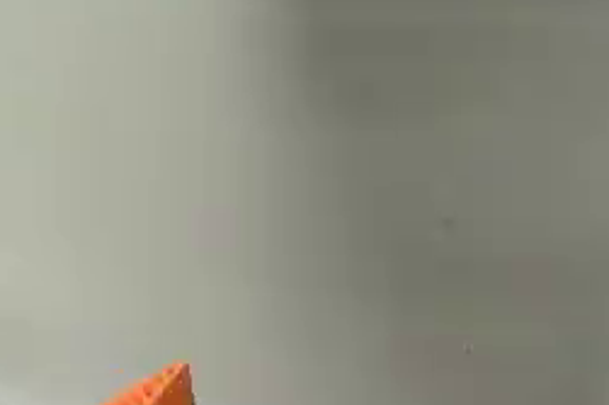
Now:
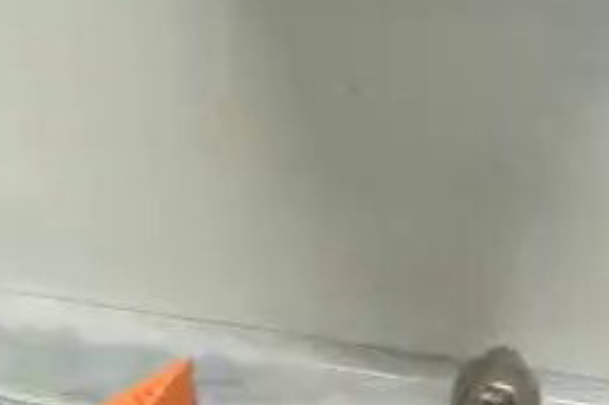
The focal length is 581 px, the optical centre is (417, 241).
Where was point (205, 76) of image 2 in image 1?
[267, 199]
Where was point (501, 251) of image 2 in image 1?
out of view
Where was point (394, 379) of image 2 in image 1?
out of view
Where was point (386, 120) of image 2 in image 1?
[479, 255]
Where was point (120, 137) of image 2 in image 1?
[164, 260]
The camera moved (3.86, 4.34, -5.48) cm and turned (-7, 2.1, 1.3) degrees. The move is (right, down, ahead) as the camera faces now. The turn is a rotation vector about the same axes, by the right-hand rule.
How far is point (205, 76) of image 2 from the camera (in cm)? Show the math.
In image 1: (267, 199)
Lens distortion: small
Without the rotation = (267, 199) rotated by (7, -2.1, -1.3) degrees = (240, 130)
Disparity in y = 130 - 76 = 54 px
Pixels from centre = 130 - 241 = -111 px
Depth = (focal length · move down - pixels from centre · move ahead) / disparity = (581 · 4.34 - (-111) · (-5.48)) / 54 = (2521.54 - 608.28) / 54 = 1913.26 / 54 = 35.4 cm
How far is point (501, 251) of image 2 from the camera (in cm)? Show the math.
In image 1: out of view, so can't triangulate
Depth by eye ≈ 38.2 cm
